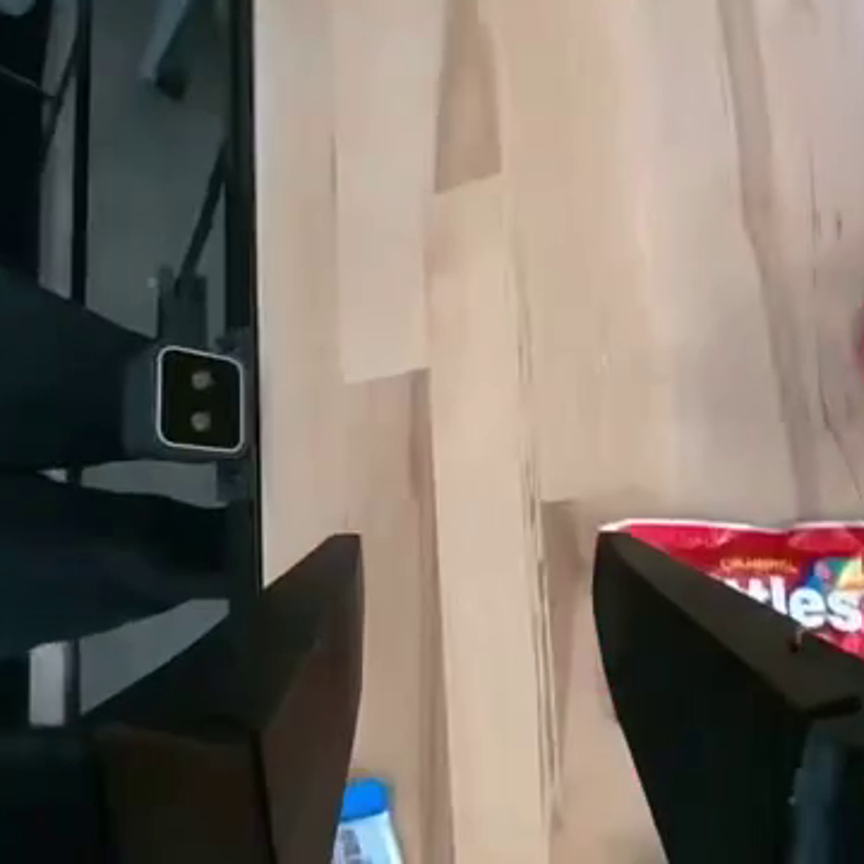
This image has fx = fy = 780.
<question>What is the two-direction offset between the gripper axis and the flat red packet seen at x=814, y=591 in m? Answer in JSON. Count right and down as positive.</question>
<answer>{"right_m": 0.100, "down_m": 0.062}</answer>
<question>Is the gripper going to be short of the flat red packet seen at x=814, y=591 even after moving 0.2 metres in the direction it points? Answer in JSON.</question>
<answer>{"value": false}</answer>
